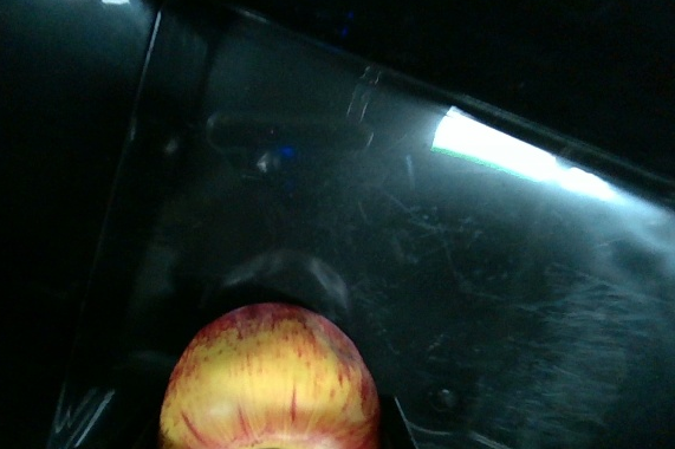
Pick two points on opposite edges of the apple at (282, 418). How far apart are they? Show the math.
Actual span ≈ 6.1 cm
Edge pixels: (160, 418), (378, 418)
Span in pixels = 378 - 160 = 218 px
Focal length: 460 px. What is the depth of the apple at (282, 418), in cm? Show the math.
Distance from the camera = focal length * actual span / span in pixels = 460 * 6.1 / 218 = 12.9 cm
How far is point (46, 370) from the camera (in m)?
0.18
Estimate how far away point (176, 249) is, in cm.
17.1
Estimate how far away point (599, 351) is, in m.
0.18
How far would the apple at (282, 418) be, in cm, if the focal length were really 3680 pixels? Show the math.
Distance from the camera = focal length * actual span / span in pixels = 3680 * 6.1 / 218 = 103.0 cm
